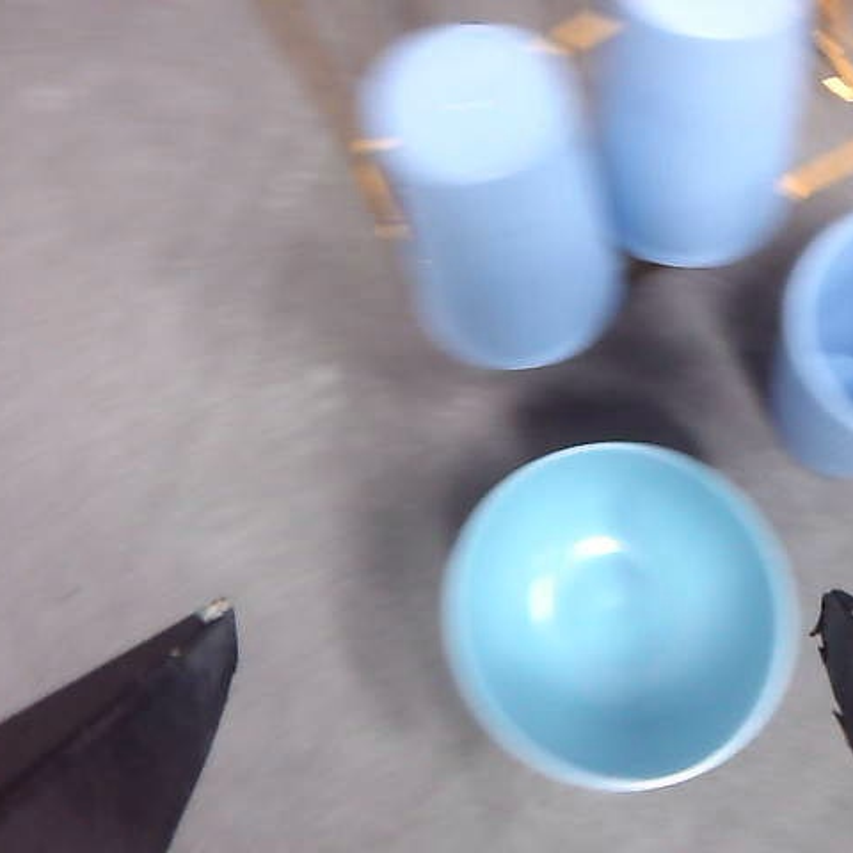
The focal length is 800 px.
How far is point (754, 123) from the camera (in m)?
0.25
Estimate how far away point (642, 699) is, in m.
0.29
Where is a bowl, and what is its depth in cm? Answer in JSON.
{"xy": [619, 613], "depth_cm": 30.8}
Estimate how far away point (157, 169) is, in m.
0.35
